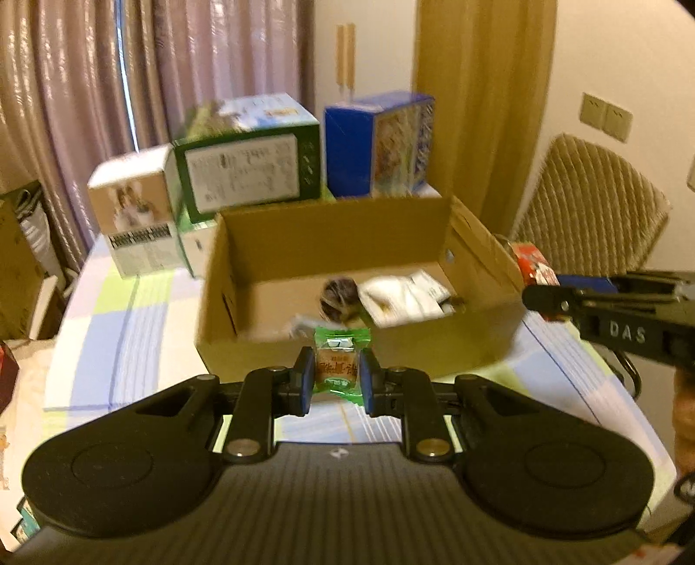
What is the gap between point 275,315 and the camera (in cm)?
44.1

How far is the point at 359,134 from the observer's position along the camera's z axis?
0.47 meters

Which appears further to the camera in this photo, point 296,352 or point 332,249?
point 332,249

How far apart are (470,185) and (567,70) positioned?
0.51 m

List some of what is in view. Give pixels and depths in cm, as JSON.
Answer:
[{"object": "small green-wrapped sweet", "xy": [337, 366], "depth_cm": 14.8}, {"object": "open brown cardboard box", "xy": [435, 348], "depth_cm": 30.7}]

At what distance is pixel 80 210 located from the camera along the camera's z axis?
1.18m

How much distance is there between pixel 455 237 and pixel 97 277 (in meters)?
0.63

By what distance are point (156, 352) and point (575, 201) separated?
3.366 ft

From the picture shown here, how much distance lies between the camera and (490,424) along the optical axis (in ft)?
0.21

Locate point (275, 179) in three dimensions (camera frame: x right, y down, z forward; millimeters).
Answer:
(-91, -136, 440)

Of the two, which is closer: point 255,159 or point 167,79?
point 255,159

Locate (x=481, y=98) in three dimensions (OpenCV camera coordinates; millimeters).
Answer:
(372, -462, 695)

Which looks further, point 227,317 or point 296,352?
point 227,317

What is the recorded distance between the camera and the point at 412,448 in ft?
0.20

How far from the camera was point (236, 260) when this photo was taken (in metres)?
0.45

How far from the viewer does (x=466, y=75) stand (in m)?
0.64

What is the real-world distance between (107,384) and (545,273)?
496 millimetres

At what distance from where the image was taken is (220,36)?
982mm
